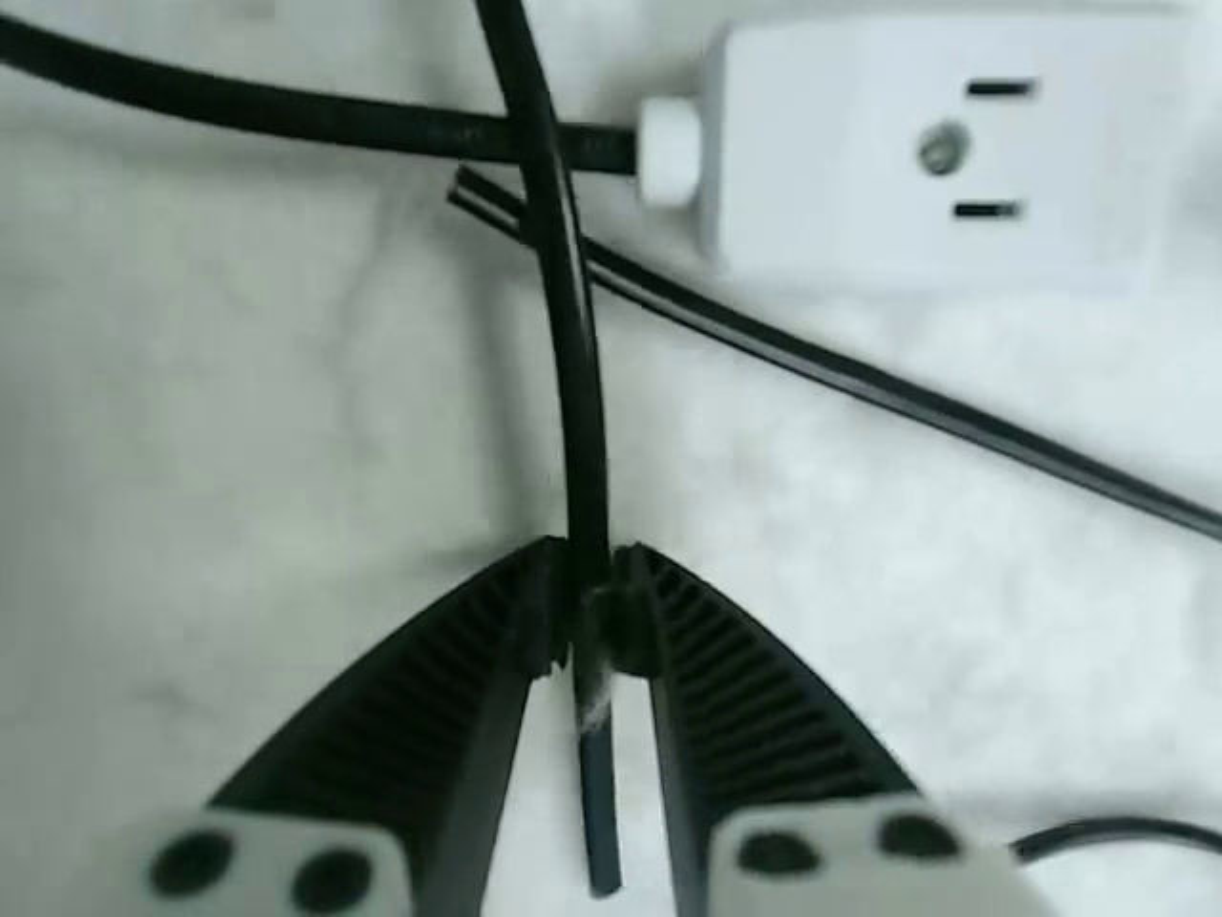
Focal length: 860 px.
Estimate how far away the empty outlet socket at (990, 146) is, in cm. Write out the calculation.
Physical size ≈ 5.3 cm
Edge pixels: (657, 150), (1182, 145)
Size in pixels = √((1182 - 657)² + (150 - 145)²) = 525 px
Depth = focal length × physical size / size in pixels = 860 × 5.3 / 525 = 8.7 cm
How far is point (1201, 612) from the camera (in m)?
0.122
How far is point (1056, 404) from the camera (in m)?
0.115
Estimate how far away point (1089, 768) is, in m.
0.129
